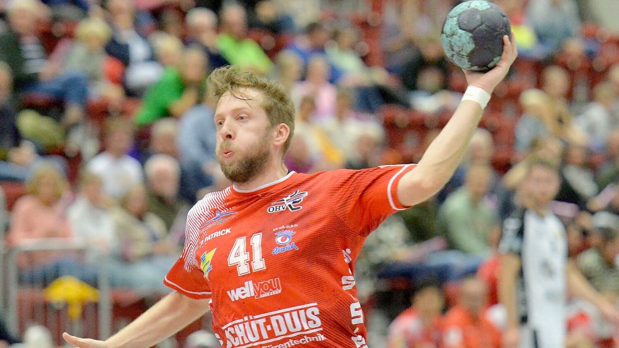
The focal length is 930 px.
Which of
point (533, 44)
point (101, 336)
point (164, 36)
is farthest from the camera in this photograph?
point (533, 44)

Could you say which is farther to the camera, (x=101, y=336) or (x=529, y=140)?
(x=529, y=140)

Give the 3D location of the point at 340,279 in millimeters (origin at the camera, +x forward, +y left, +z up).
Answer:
(3799, -128, -428)

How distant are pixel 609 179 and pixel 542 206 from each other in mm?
5320

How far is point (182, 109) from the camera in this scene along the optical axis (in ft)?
35.2

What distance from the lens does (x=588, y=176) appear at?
12.4 meters

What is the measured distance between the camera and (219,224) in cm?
405

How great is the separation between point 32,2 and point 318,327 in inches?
329

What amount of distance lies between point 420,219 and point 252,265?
295 inches

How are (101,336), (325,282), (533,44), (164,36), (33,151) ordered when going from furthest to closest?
(533,44), (164,36), (33,151), (101,336), (325,282)

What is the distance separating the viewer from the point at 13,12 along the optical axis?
1066 cm

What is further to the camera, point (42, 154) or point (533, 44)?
point (533, 44)

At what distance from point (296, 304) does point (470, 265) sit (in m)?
7.01

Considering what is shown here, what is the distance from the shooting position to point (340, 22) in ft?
50.8

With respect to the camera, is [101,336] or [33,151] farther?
[33,151]

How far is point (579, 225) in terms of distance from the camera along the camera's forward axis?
11016 millimetres

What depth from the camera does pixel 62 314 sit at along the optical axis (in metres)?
8.25

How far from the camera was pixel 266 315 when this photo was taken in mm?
3773

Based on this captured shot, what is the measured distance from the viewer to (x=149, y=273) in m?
8.62

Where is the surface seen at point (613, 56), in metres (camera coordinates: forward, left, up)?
(16.92, -5.50, 2.13)

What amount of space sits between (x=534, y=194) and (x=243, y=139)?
4.09 metres

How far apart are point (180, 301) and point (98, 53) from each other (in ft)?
23.6

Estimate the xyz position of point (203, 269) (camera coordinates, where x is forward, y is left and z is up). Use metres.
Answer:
(4.06, 0.46, -0.42)
